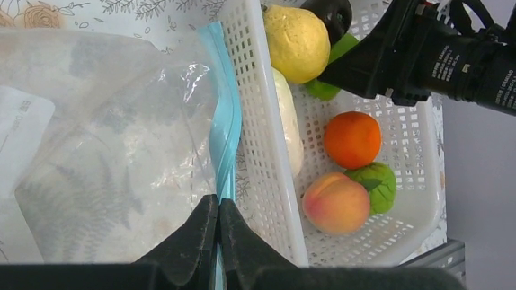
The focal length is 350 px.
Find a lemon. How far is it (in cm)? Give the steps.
Pixel: (297, 36)
Opposite edges: (292, 7), (305, 82)
Apparent span = √((305 − 292)² + (82 − 7)²) = 76 px
Actual span ≈ 7.7 cm
Distance = focal length × actual span ÷ apparent span = 350 × 7.7 ÷ 76 = 35.5 cm
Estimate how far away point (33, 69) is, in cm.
28.7
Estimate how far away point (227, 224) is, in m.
0.11
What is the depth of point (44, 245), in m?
0.29
